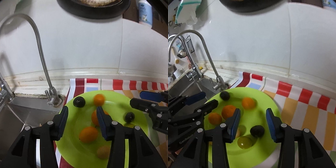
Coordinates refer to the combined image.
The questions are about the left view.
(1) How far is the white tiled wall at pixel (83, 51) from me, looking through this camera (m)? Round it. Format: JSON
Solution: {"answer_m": 0.25}
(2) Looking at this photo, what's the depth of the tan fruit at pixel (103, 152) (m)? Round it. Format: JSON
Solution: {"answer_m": 0.10}
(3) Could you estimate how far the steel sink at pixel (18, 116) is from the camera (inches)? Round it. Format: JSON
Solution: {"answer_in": 8}
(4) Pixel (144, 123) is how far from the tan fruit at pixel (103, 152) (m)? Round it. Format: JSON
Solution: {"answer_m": 0.13}
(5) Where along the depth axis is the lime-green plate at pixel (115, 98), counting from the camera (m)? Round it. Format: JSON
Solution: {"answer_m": 0.22}
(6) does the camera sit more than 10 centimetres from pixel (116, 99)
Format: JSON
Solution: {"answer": true}
